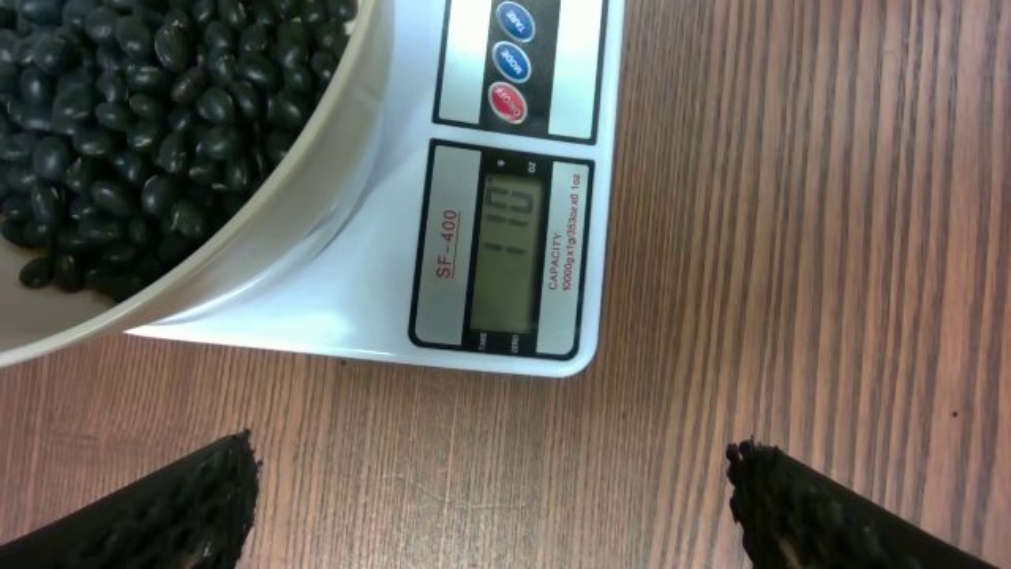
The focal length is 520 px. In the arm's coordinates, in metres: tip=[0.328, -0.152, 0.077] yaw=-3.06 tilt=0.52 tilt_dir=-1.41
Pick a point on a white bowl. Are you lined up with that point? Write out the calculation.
White bowl: at (304, 203)
Where the gripper would land: (515, 397)
Error right in the picture ≈ -0.040 m
Error up in the picture ≈ 0.050 m
Picture right, in the arm's axes = (cos(yaw), sin(yaw)) = (cos(-3.06), sin(-3.06)) = (-0.997, -0.082)
Picture up, in the arm's axes = (-sin(yaw), cos(yaw)) = (0.082, -0.997)
Move = error right · picture right + error up · picture up = -0.040 · (-0.997, -0.082) + 0.050 · (0.082, -0.997) = (0.044, -0.047) m
New position = tip + move = (0.328, -0.152) + (0.044, -0.047) = (0.372, -0.199) m
Distance to move = √(0.044² + (-0.047)²) = 0.064 m
Lined up (within 0.02 m)? 0.064 ≥ 0.02, so no
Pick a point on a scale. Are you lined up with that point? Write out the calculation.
Scale: at (454, 278)
Where the gripper would land: (515, 397)
Error right in the picture ≈ -0.019 m
Error up in the picture ≈ 0.041 m
Picture right, in the arm's axes = (cos(yaw), sin(yaw)) = (cos(-3.06), sin(-3.06)) = (-0.997, -0.082)
Picture up, in the arm's axes = (-sin(yaw), cos(yaw)) = (0.082, -0.997)
Move = error right · picture right + error up · picture up = -0.019 · (-0.997, -0.082) + 0.041 · (0.082, -0.997) = (0.022, -0.039) m
New position = tip + move = (0.328, -0.152) + (0.022, -0.039) = (0.350, -0.191) m
Distance to move = √(0.022² + (-0.039)²) = 0.045 m
Lined up (within 0.02 m)? 0.045 ≥ 0.02, so no
